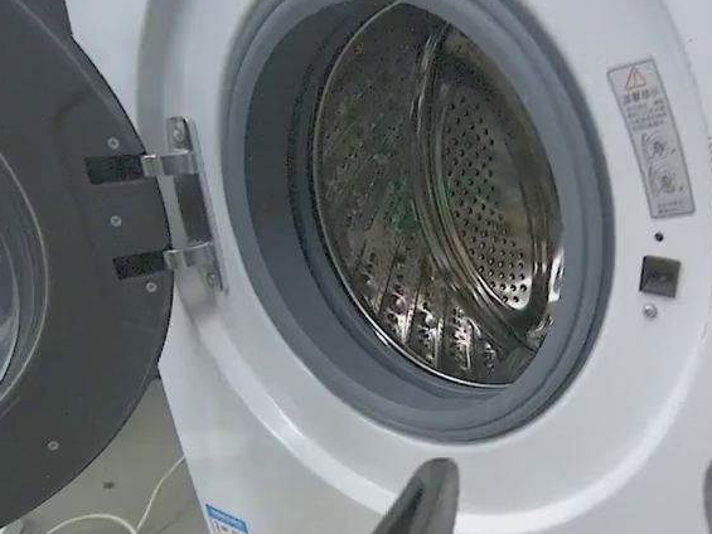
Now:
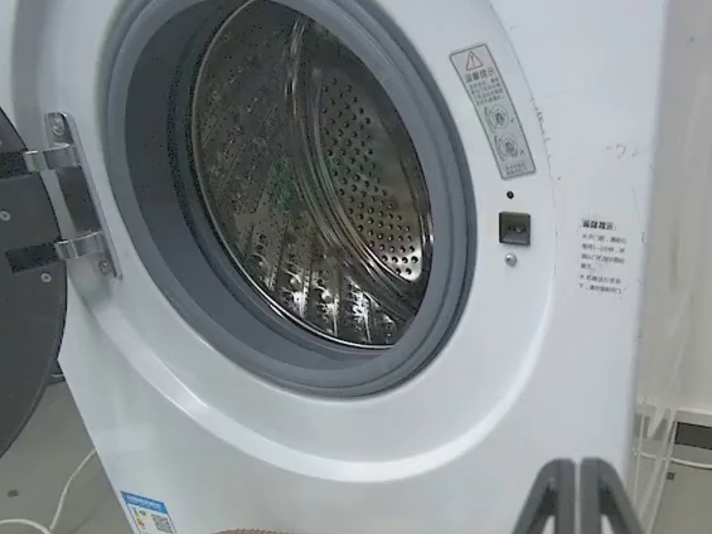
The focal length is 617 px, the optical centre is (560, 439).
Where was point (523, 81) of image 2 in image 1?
[695, 104]
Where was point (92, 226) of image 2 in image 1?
[203, 236]
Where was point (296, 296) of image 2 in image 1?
[400, 319]
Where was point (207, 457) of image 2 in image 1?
[292, 484]
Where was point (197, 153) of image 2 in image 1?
[316, 167]
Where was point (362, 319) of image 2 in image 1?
[463, 346]
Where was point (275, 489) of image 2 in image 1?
[356, 526]
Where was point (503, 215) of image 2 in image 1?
[647, 260]
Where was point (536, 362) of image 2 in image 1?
[666, 432]
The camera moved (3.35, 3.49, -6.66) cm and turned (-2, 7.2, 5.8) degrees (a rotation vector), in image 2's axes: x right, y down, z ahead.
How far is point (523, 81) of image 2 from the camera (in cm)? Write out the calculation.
In image 1: (695, 104)
Lens distortion: small
With the camera's turn undone = (695, 104) rotated by (2, -7.2, -5.8) degrees = (582, 73)
Parallax in x = 582 − 523 = 59 px
Pixels from centre = 582 − 560 = 22 px
Depth = (focal length × move right − pixels from centre × move ahead) ÷ parallax = (617 × 3.35 − 22 × (-6.66)) ÷ 59 = (2066.95 − (-146.52)) ÷ 59 = 2213.47 ÷ 59 = 37.5 cm
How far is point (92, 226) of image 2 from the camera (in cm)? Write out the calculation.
In image 1: (203, 236)
Lens distortion: too large to triangulate
Depth by eye ≈ 54.1 cm
